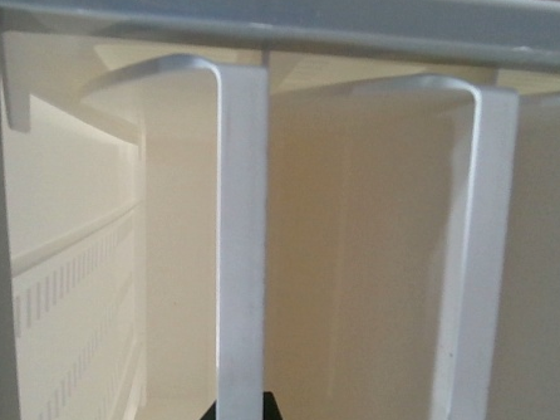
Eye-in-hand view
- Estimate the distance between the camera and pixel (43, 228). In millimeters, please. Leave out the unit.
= 172
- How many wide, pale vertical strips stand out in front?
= There are two of them.
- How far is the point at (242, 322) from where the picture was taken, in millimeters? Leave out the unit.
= 115
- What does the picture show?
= It shows a close view into a pale plastic compartment with upright panels inside, a slotted side wall, and a grey bar across the top.
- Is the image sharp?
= No, it looks somewhat soft and grainy.
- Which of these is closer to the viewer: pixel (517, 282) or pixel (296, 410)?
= pixel (517, 282)
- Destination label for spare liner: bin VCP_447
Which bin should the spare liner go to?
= The spare liner should go to bin VCP_447.
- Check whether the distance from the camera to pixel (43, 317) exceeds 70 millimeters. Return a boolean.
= True
